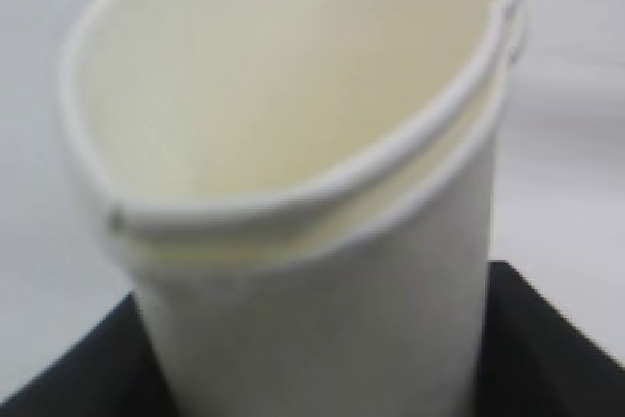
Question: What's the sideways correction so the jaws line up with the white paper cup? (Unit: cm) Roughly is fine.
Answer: left by 1

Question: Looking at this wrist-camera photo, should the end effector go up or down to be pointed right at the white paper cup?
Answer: up

